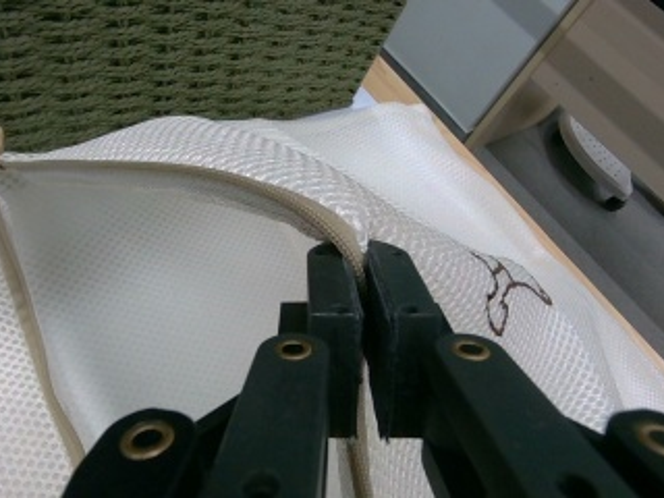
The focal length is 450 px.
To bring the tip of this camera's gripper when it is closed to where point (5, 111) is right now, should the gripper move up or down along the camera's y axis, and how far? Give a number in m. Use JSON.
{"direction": "up", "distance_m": 0.073}

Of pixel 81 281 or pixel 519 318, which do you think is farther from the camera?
pixel 81 281

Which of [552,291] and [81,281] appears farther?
[552,291]

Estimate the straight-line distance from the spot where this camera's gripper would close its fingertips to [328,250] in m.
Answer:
0.009

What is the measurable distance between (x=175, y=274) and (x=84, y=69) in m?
0.114

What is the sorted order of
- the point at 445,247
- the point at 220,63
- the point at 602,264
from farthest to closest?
the point at 602,264
the point at 220,63
the point at 445,247

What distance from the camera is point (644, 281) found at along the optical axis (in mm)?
1496

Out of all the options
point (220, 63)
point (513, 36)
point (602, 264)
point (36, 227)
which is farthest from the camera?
point (602, 264)

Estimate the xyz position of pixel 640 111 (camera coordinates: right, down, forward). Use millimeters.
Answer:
(786, -353, 1174)

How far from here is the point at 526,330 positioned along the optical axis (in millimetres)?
180

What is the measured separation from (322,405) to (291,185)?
0.076m

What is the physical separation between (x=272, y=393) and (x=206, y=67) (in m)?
0.250

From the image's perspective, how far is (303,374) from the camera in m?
0.065

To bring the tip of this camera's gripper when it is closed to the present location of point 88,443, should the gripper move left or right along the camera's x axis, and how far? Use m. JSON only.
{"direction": "left", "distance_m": 0.112}

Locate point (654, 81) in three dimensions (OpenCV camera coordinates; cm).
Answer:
(79.3, -41.2, 113.3)

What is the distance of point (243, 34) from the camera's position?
0.863 ft

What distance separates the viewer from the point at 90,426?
0.197 m

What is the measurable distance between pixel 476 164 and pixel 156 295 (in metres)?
0.336

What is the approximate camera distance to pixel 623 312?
1379 millimetres

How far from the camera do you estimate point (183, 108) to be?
0.282 metres

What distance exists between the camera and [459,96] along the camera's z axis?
143.9 centimetres

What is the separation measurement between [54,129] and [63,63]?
41 millimetres

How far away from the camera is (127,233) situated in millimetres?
246

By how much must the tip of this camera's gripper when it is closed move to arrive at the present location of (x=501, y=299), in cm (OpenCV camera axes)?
(6.0, 1.3, 6.1)

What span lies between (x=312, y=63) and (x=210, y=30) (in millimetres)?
96

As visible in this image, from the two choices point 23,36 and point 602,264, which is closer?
point 23,36

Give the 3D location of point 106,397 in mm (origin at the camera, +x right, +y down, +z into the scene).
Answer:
(-105, 70, 206)
